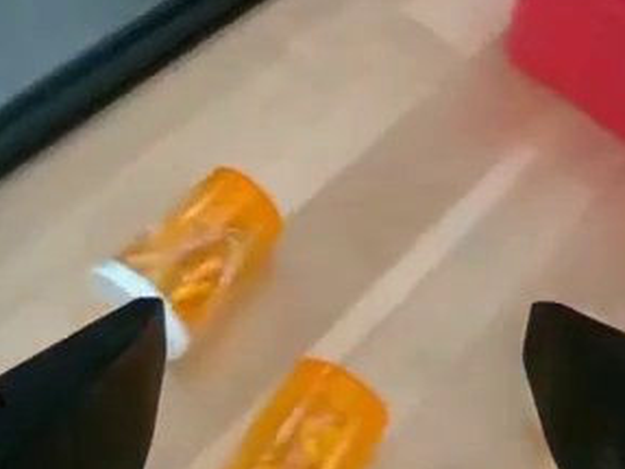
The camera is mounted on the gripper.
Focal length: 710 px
(1) Is point (197, 68) farther from the camera than point (488, 319), or is it the other way around?
Solution: point (197, 68)
(2) Is point (421, 27) farther from the camera than point (517, 433), or is it the other way around?
Solution: point (421, 27)
(3) Is point (194, 260) farther from the camera than point (377, 217), or is it the other way around?
Solution: point (377, 217)
(4) dist point (488, 319) to point (373, 395) in cm? No need to be exact. Write numbers in words.
Solution: seven centimetres
(5) Point (373, 395) is how far from the camera in cm? No need to be exact. Write numbers in words.
Solution: twenty-five centimetres
(6) Tell me the distance between point (194, 260) and point (197, 68). In cm, please. No need to be exact. Write numbers in words.
Solution: thirteen centimetres
(7) Using depth, how far is point (517, 433) from point (377, 217) in cm? No need to be exact. Write numbers in words.
Solution: eleven centimetres
